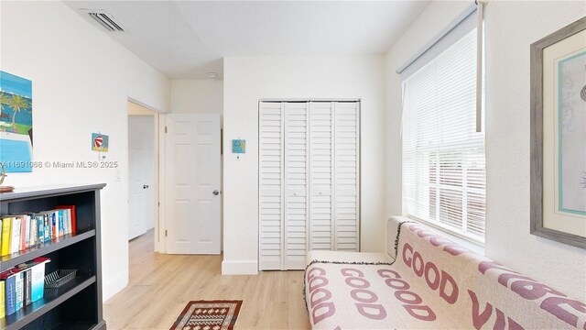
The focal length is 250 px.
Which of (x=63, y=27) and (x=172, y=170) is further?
(x=172, y=170)

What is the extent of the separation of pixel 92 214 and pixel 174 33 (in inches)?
69.6

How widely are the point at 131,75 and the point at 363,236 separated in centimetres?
325

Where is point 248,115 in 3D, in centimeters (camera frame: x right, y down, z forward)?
(-52, -59, 293)

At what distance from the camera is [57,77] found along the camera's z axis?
6.26 feet

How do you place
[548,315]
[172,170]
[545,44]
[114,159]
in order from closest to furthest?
[548,315] < [545,44] < [114,159] < [172,170]

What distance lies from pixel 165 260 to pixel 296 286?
191 centimetres

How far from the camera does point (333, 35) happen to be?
2.46m

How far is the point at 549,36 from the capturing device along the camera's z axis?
1052 millimetres

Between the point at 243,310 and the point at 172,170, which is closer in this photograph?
the point at 243,310

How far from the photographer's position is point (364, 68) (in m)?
2.94

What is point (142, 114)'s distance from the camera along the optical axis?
415 cm

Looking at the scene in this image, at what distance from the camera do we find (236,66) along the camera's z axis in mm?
2934

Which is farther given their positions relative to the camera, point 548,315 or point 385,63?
point 385,63

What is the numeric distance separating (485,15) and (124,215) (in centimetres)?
349

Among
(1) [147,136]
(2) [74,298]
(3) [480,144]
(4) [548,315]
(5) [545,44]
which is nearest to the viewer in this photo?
(4) [548,315]

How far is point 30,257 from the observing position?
1403 millimetres

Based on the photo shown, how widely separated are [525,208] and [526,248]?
188 mm

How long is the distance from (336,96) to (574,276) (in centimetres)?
240

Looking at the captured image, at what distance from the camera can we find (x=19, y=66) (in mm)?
1637

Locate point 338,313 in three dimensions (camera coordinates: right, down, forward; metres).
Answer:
(0.26, 0.84, 1.42)

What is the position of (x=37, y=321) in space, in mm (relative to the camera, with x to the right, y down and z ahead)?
(-1756, 1071, 1711)

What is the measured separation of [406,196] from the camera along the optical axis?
247 centimetres
